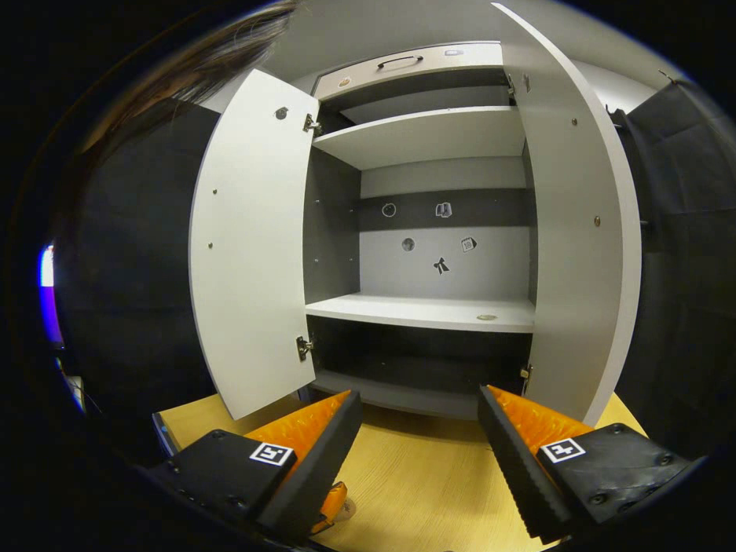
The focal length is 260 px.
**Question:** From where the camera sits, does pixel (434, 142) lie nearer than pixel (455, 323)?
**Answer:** No.

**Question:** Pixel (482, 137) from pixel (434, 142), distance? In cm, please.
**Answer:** 11.6

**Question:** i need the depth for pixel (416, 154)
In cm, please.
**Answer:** 58.5

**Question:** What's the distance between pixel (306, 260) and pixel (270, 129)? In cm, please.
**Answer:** 34.4

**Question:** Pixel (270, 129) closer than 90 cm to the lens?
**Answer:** Yes.

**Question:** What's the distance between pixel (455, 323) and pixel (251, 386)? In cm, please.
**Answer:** 41.3

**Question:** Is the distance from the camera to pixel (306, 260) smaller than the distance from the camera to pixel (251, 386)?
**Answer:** No.

